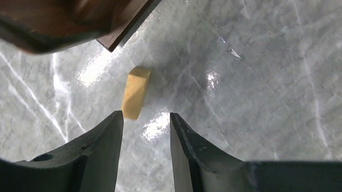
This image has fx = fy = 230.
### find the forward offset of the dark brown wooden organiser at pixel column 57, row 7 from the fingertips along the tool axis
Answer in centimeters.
1.2

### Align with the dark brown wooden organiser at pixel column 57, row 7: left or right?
left

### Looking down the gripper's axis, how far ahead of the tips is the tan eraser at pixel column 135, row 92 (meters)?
0.015

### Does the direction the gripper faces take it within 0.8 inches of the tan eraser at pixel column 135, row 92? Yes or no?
yes

